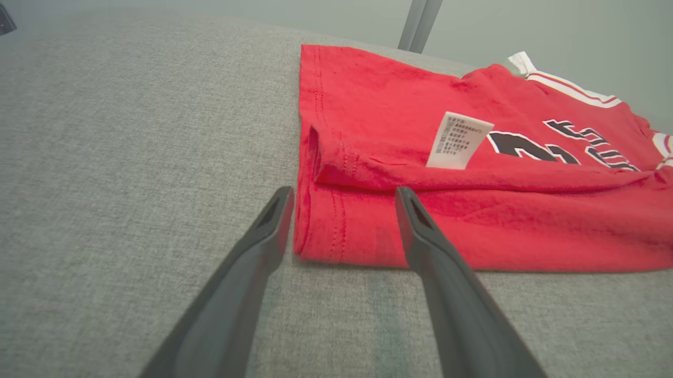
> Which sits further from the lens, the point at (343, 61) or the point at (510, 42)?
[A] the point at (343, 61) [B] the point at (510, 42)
B
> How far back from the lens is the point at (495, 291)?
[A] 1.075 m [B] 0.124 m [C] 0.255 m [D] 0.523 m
B
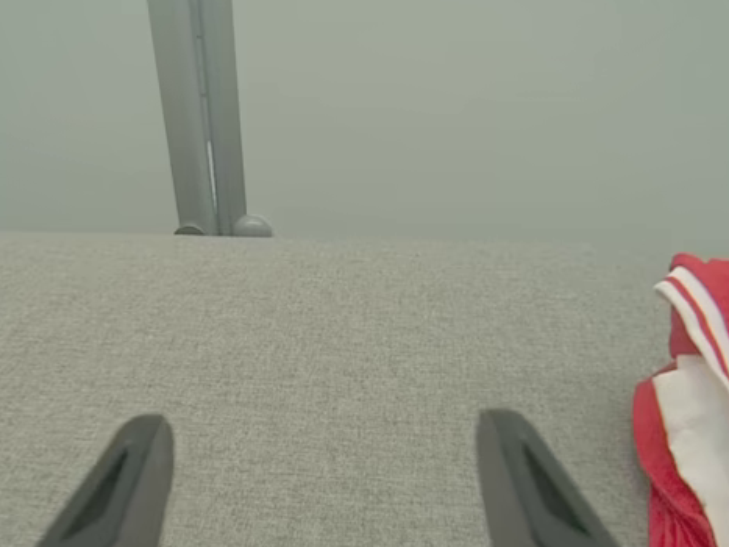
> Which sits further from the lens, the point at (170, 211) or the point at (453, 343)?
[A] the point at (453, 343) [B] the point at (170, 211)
B
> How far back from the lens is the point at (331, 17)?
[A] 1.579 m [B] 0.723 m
B
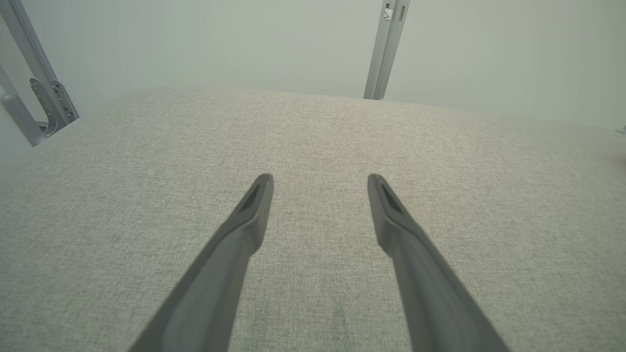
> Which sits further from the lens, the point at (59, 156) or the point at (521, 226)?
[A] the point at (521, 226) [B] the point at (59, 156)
B
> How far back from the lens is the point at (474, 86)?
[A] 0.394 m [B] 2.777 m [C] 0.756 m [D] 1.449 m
C
